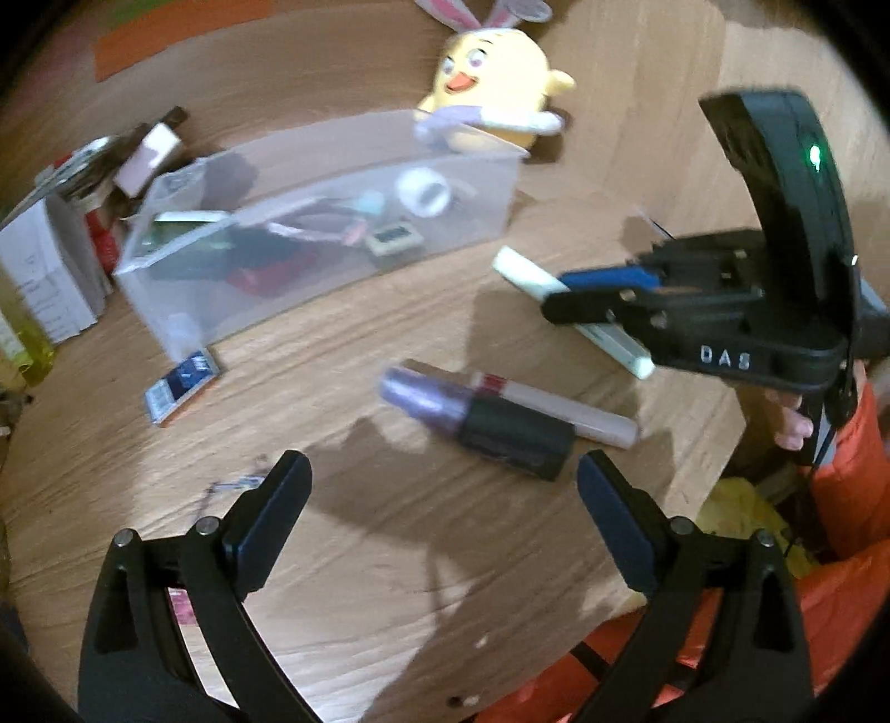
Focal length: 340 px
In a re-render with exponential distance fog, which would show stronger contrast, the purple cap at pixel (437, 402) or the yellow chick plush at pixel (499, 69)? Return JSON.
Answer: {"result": "the purple cap"}
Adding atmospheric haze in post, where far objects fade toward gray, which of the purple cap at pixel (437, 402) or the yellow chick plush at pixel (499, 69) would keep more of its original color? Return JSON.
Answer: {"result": "the purple cap"}
